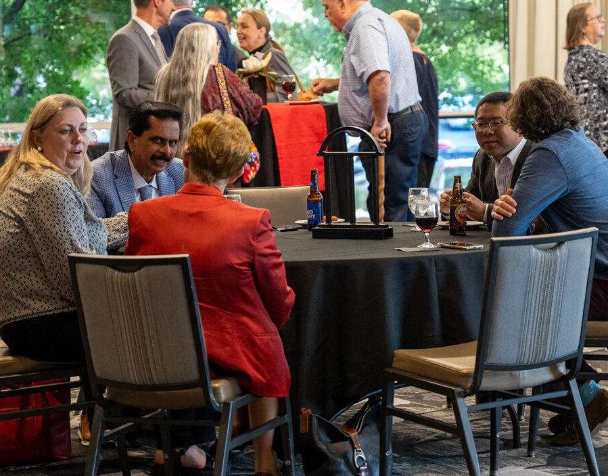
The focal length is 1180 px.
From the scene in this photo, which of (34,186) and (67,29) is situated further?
(67,29)

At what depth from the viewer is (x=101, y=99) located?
1030cm

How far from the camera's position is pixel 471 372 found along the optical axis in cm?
321

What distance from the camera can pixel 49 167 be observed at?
3.57 m

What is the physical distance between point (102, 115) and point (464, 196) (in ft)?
22.0

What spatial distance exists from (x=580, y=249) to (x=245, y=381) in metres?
0.99

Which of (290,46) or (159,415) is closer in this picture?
(159,415)

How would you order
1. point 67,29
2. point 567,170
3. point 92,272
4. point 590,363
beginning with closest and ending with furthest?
point 92,272 → point 567,170 → point 590,363 → point 67,29

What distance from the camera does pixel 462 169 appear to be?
10638mm

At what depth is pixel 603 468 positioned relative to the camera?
12.0 ft

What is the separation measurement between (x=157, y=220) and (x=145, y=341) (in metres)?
0.38

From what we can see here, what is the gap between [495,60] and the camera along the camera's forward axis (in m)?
10.5

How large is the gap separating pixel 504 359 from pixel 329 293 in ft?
1.95

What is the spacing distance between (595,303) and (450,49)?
22.9ft

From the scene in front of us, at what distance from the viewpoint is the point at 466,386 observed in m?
3.23

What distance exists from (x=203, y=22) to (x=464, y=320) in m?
2.73

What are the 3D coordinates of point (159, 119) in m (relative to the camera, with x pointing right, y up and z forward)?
(-0.51, 0.42, 4.18)

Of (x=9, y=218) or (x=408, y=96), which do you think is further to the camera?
(x=408, y=96)

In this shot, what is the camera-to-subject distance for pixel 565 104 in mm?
3786

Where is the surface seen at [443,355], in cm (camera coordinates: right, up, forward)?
(40, -34, 341)

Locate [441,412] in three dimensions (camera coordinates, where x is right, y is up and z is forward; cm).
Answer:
(51, -65, 443)

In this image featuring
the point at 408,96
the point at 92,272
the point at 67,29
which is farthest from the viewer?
the point at 67,29

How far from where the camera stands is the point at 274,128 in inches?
266
